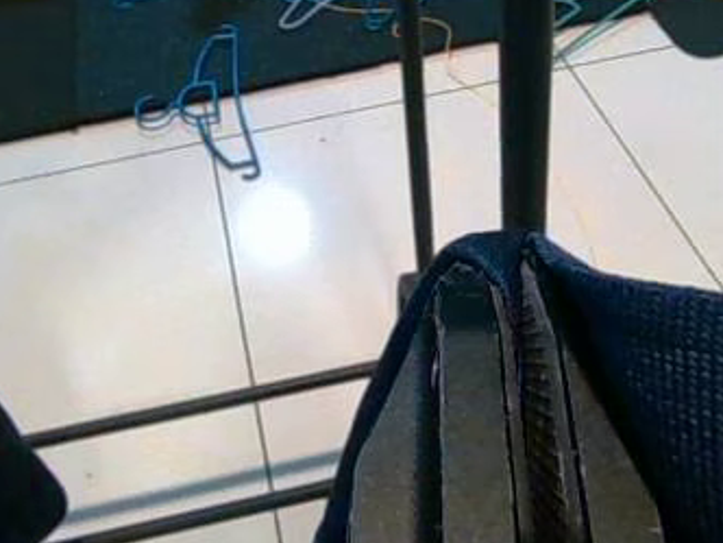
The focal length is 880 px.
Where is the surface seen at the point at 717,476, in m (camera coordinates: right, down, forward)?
(0.027, 0.015, 0.067)

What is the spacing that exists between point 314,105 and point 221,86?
0.144m

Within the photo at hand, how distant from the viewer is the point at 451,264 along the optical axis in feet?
0.324

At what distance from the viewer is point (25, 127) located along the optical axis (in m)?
1.215

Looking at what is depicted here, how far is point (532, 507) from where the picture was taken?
0.072 metres

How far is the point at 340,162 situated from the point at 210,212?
0.574 ft

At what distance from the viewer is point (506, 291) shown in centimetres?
8.9

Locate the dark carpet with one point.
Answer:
(46,5)

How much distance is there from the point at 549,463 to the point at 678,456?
1.0 cm

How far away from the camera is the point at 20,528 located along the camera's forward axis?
58.7 cm

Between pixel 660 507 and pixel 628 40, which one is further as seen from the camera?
pixel 628 40

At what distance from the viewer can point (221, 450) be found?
915mm

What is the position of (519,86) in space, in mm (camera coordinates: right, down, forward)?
(53, -63, 291)

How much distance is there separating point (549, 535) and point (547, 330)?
0.066 feet

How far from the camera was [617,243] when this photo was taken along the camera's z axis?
99.6 cm

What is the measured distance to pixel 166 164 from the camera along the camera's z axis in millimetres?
1150

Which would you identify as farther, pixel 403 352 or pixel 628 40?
pixel 628 40

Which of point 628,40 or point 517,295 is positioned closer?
point 517,295
